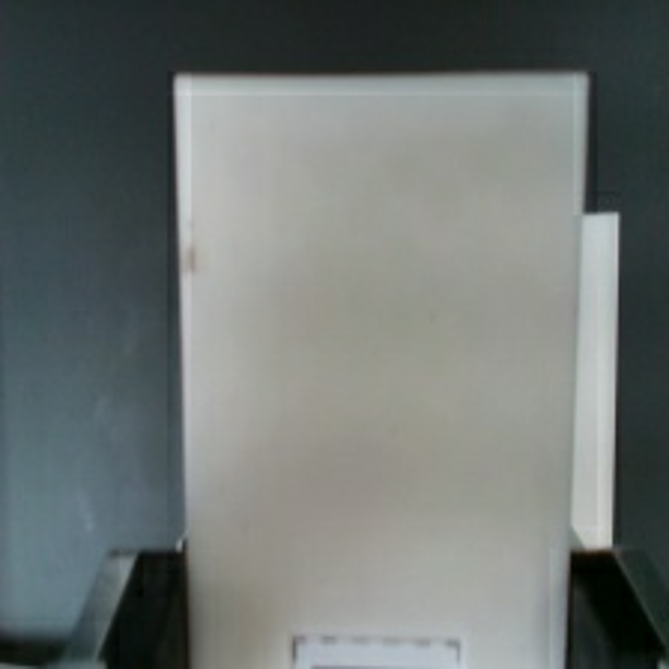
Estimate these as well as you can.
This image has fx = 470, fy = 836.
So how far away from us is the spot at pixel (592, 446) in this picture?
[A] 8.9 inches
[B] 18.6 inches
A
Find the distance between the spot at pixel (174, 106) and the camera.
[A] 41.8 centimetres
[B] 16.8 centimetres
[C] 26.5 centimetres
C
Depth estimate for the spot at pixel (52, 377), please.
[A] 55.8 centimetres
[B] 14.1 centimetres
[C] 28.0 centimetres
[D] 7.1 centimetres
C
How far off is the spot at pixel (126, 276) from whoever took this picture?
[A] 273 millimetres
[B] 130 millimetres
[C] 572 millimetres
A
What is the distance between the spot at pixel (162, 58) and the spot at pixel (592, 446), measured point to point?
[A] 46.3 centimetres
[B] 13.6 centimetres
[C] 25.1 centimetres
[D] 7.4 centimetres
C
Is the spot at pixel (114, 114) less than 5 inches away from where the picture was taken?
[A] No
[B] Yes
A
